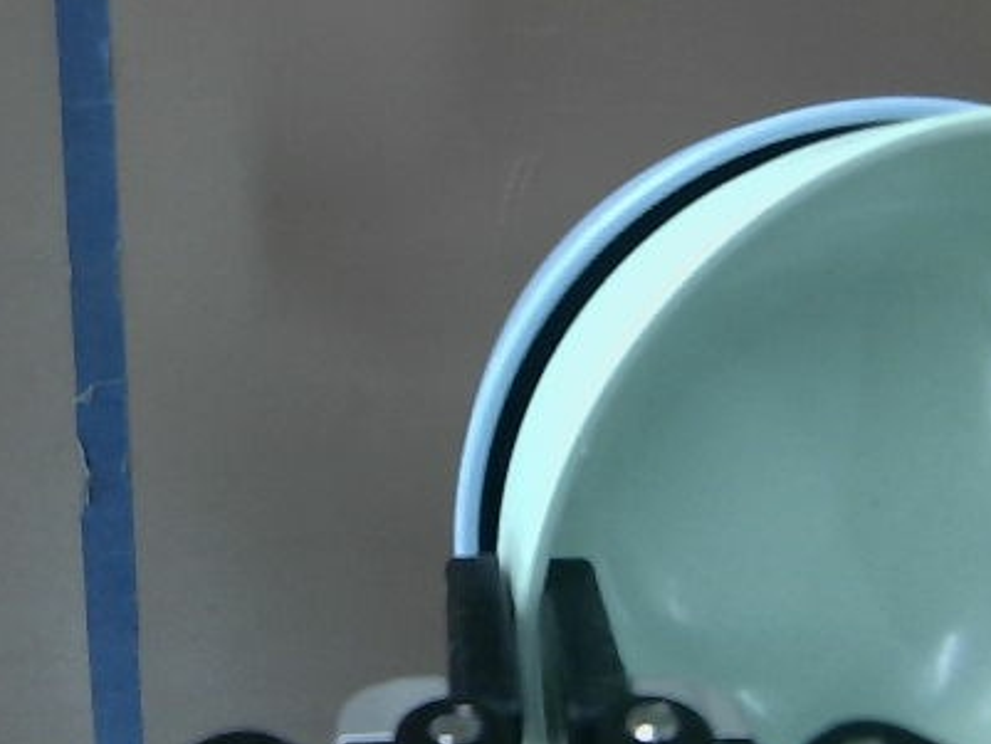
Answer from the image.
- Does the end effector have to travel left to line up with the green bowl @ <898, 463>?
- no
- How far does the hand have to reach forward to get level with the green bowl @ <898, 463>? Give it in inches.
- 1.3 in
